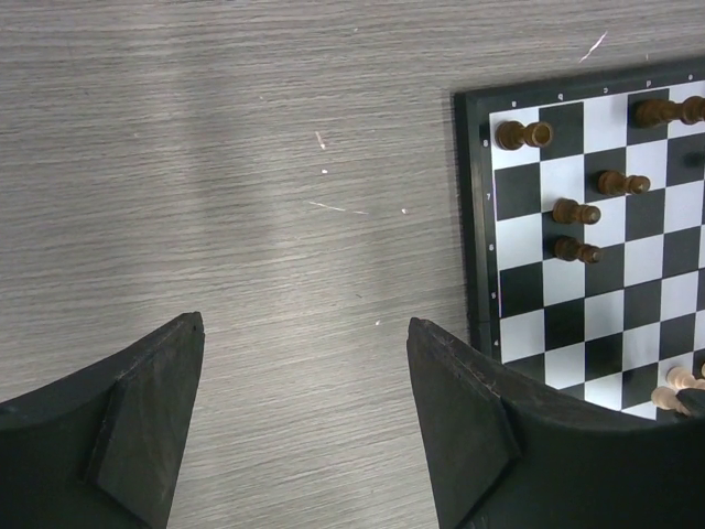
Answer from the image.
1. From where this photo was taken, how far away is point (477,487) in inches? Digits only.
3.5
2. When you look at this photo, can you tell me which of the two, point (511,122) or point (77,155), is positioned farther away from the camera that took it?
point (511,122)
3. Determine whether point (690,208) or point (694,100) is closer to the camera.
point (694,100)
